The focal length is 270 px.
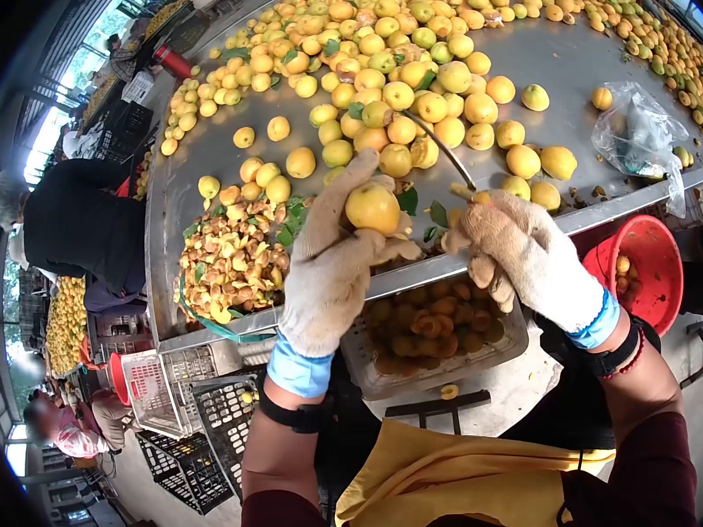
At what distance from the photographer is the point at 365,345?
2.014ft

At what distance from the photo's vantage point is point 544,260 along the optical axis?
0.148 metres

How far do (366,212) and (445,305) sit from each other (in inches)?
16.41

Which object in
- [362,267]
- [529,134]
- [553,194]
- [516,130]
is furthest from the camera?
[529,134]

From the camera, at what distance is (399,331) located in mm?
580

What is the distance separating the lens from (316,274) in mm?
204

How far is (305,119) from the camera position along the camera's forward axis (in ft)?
1.614

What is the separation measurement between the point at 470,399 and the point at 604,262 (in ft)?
1.729

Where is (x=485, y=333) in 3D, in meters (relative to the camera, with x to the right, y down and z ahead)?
(0.289, 0.154, 0.524)

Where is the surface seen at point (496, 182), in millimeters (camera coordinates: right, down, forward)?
(221, -127, 360)

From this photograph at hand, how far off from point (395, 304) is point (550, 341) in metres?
0.426

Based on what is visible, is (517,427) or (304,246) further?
(517,427)

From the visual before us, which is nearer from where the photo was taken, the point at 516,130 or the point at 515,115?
the point at 516,130

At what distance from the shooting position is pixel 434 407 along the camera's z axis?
0.682 m

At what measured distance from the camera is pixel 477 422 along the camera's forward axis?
0.659 metres

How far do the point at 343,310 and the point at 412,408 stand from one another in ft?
2.159

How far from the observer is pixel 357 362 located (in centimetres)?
54.0

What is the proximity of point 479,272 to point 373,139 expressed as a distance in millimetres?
265

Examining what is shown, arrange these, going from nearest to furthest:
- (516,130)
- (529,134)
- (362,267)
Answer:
(362,267), (516,130), (529,134)

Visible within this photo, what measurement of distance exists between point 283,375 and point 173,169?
727 mm

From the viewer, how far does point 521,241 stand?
155 mm

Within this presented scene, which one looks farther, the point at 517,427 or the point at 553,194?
the point at 517,427

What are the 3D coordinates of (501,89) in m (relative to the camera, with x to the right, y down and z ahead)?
(0.234, -0.287, 0.321)
